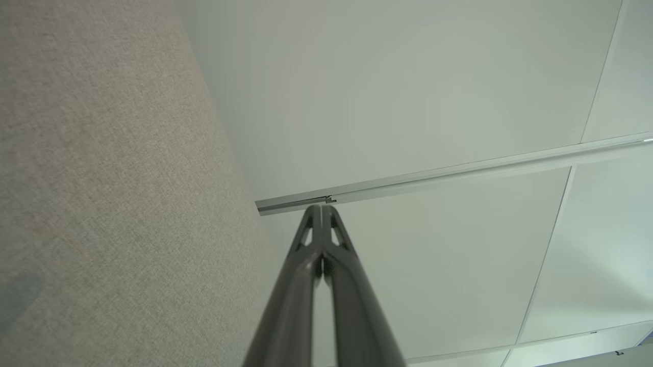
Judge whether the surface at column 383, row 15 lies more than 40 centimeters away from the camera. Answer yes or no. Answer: yes
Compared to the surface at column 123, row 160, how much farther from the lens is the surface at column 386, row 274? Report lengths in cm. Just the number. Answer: 77.0
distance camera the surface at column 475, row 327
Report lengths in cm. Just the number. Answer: 114.0
